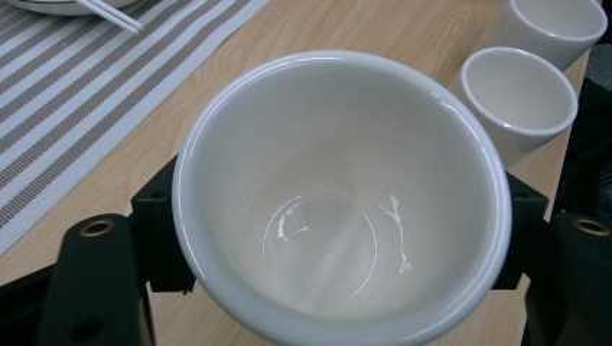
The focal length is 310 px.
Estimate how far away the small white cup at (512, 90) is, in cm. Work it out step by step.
Physical size ≈ 6.3 cm
Endpoints: (484, 50), (548, 140)
Size in pixels = √((548 − 484)² + (140 − 50)²) = 110 px
Distance = focal length × physical size / size in pixels = 310 × 6.3 / 110 = 17.8 cm
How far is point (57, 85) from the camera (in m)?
0.241
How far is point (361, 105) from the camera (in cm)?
9.0
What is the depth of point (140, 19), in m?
0.279
